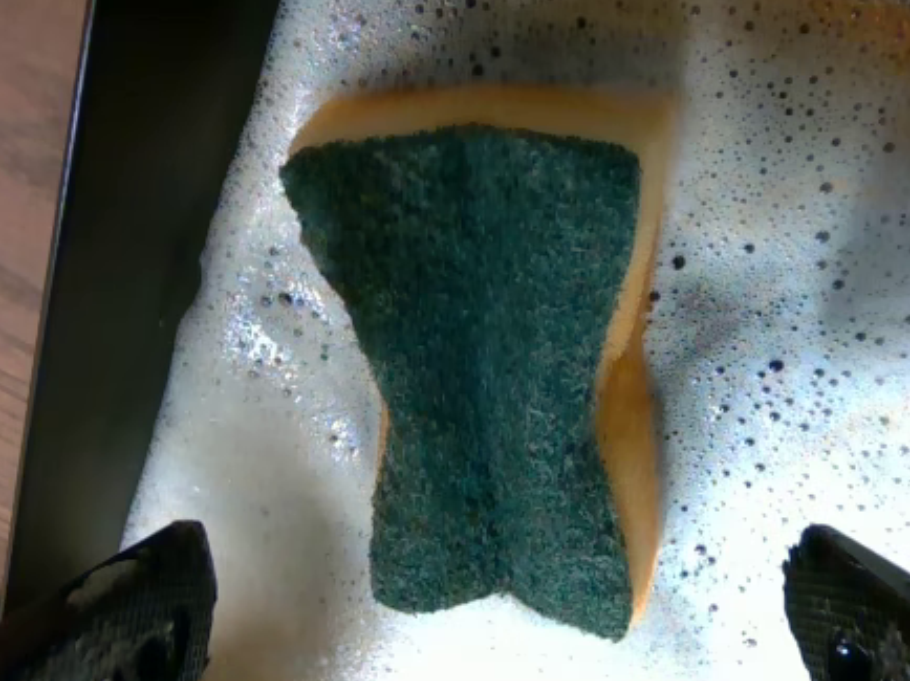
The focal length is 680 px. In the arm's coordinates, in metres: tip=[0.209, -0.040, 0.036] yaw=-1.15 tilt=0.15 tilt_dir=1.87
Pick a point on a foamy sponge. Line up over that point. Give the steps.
Foamy sponge: at (485, 363)
Going straight down, the gripper lands at: (508, 482)
Error right in the picture ≈ -0.004 m
Error up in the picture ≈ 0.020 m
Picture right, in the arm's axes = (cos(yaw), sin(yaw)) = (cos(-1.15), sin(-1.15)) = (0.408, -0.913)
Picture up, in the arm's axes = (-sin(yaw), cos(yaw)) = (0.913, 0.408)
Move = error right * picture right + error up * picture up = -0.004 * (0.408, -0.913) + 0.020 * (0.913, 0.408) = (0.017, 0.012) m
Goal = tip + move = (0.209, -0.040) + (0.017, 0.012) = (0.226, -0.028) m
Length of the move = sqrt(0.017^2 + 0.012^2) = 0.021 m
Lined up already (within 0.02 m)? 0.021 >= 0.02, so no
